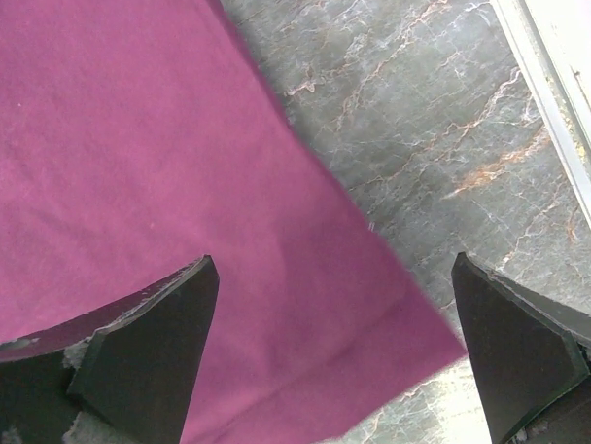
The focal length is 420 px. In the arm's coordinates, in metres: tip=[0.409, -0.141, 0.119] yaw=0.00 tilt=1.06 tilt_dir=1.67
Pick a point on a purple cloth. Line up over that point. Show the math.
Purple cloth: pixel (121, 163)
Spot straight below the gripper: (364, 273)
Error right in the picture: about -0.141 m
Error up in the picture: about 0.065 m
Picture right, in the arm's axes = (cos(yaw), sin(yaw)) = (cos(0.00), sin(0.00)) = (1.000, 0.000)
Picture up, in the arm's axes = (-sin(yaw), cos(yaw)) = (0.000, 1.000)
Move = error right * picture right + error up * picture up = -0.141 * (1.000, 0.000) + 0.065 * (0.000, 1.000) = (-0.141, 0.065) m
Goal = tip + move = (0.409, -0.141) + (-0.141, 0.065) = (0.268, -0.076) m
Length of the move = sqrt((-0.141)^2 + 0.065^2) = 0.155 m
Lined up already (within 0.02 m)? 0.155 >= 0.02, so no
